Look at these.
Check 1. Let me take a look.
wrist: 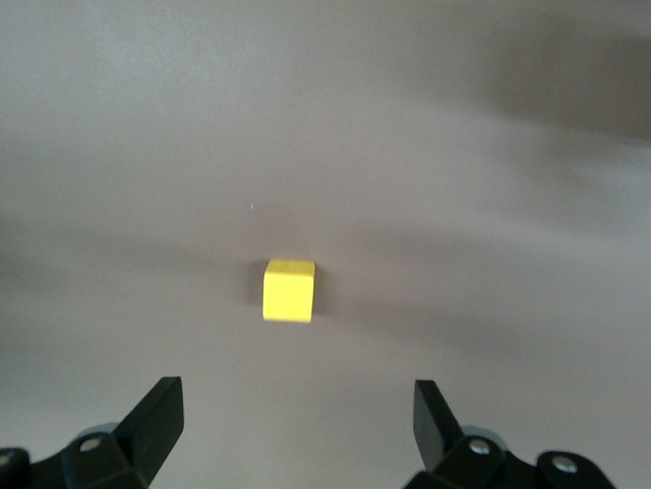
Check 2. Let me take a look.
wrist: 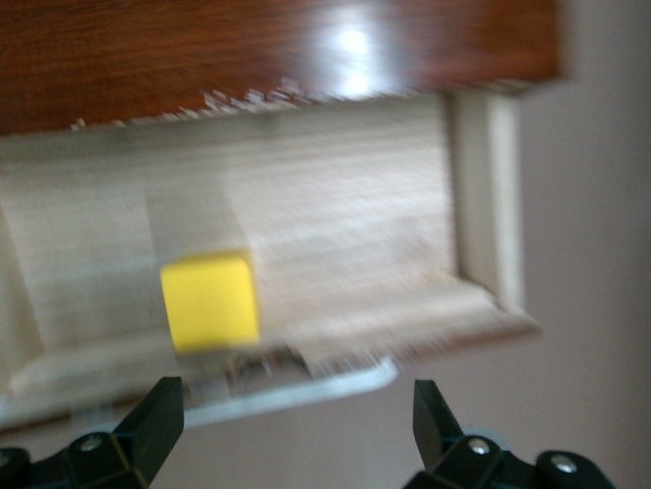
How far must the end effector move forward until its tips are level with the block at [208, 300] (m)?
0.058 m
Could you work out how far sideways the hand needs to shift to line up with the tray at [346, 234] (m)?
Right: 0.025 m
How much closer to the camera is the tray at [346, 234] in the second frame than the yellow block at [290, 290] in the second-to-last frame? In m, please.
0.114 m
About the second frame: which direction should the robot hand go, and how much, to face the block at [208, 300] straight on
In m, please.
Left: 0.055 m; up: 0.023 m
